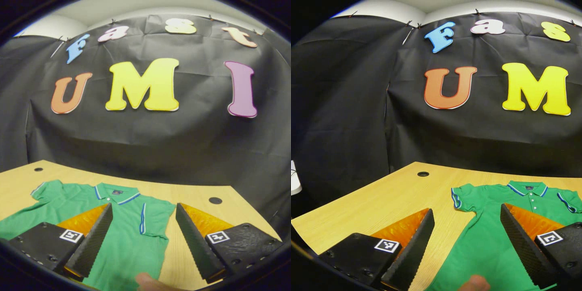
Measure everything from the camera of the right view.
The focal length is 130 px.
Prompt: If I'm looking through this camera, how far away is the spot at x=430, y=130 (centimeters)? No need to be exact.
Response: 68 cm

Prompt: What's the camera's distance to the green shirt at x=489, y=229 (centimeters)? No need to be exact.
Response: 21 cm

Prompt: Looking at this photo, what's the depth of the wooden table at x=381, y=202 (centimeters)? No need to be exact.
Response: 34 cm

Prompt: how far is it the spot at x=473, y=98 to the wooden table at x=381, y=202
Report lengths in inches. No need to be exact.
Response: 23 in

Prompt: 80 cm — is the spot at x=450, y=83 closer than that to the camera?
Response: Yes

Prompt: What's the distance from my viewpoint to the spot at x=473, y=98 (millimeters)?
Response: 542 mm

